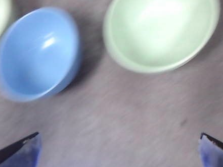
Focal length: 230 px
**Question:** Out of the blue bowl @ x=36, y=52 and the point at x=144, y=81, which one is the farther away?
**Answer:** the blue bowl @ x=36, y=52

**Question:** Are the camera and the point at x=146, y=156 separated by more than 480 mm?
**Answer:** no

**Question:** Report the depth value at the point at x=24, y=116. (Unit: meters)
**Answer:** 0.386 m

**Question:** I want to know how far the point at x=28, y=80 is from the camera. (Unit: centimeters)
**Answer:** 38.5 cm

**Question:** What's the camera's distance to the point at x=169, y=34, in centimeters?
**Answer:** 33.3 cm

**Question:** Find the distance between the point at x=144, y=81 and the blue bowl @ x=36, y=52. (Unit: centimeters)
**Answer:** 19.9 cm

